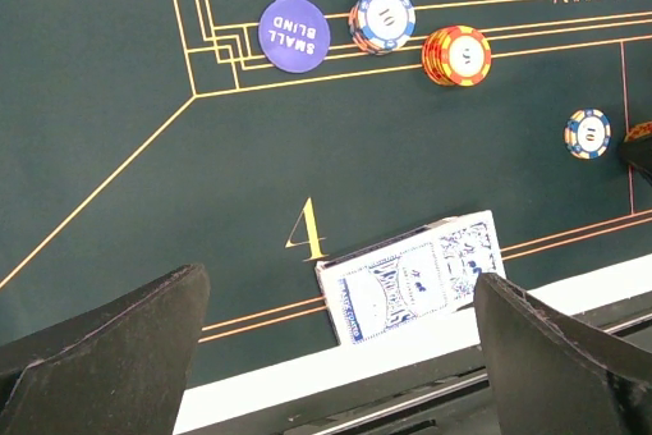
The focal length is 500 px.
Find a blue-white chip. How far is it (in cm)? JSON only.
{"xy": [589, 127], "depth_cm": 40.8}
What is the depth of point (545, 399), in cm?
9.4
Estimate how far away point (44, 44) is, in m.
0.29
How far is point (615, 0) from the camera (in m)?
0.41
